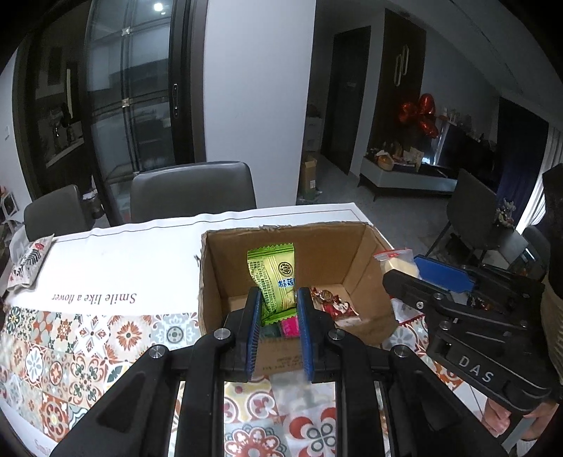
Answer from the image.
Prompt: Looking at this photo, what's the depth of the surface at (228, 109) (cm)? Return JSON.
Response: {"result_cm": 102}

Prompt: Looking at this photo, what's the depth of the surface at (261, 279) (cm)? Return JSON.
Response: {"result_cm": 13}

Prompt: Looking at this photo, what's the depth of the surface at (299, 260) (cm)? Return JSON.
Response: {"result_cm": 32}

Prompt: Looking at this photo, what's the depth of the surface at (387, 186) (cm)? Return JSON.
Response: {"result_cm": 210}

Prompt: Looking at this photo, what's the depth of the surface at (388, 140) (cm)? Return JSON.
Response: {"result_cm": 213}

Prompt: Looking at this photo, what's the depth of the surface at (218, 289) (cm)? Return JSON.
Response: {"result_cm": 33}

